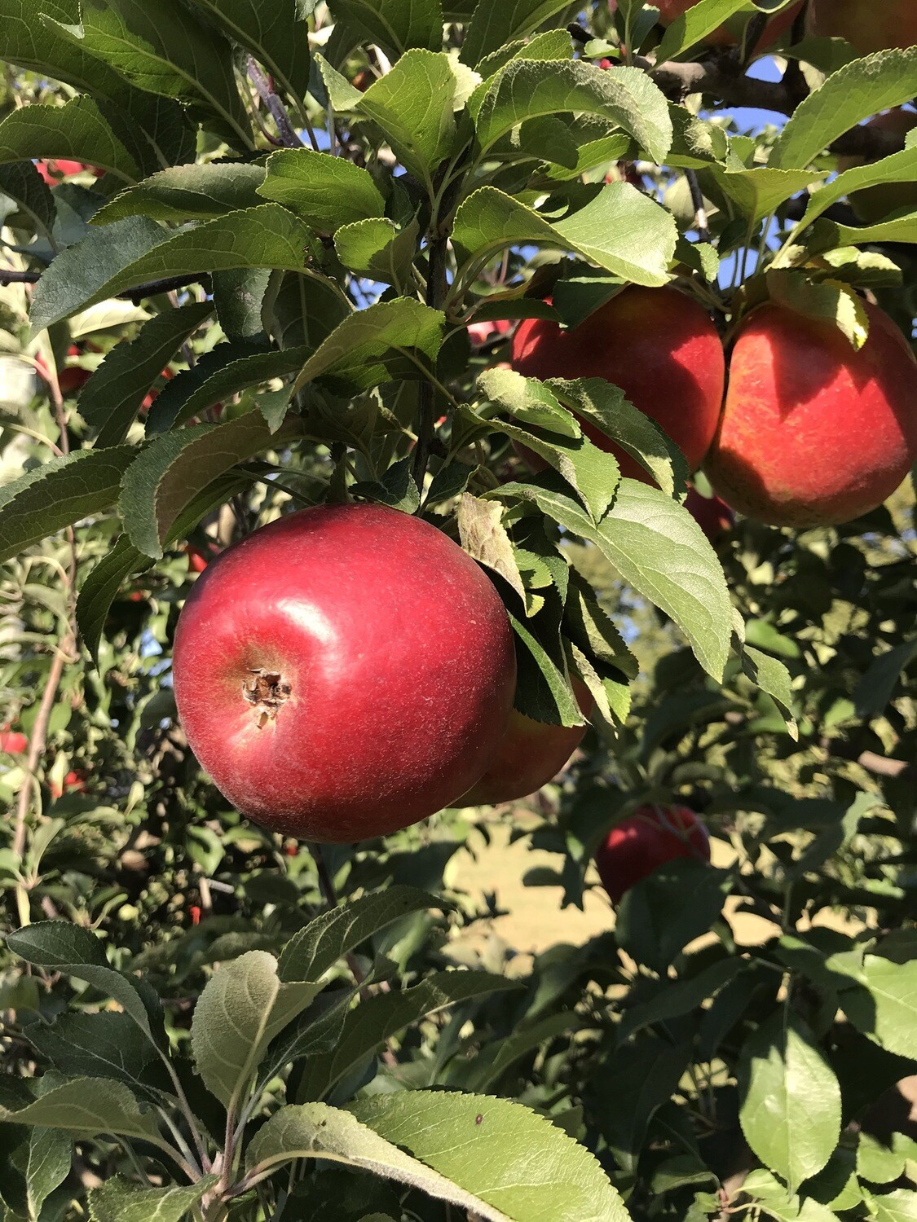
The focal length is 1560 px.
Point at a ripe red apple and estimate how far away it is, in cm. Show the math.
Position in the image: (342, 671)
Edges: (183, 725), (506, 620)
Apparent size = √((506 - 183)² + (725 - 620)²) = 340 px
Physical size ≈ 8.1 cm
Depth = focal length × physical size / apparent size = 1560 × 8.1 / 340 = 37.2 cm
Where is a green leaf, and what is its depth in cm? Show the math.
Position in the image: (166, 256)
Edges: (37, 287), (303, 226)
Apparent size = √((303 - 37)² + (287 - 226)²) = 273 px
Physical size ≈ 6.5 cm
Depth = focal length × physical size / apparent size = 1560 × 6.5 / 273 = 37.1 cm
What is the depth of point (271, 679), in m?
0.380
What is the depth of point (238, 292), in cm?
41.2
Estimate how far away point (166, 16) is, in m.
0.392
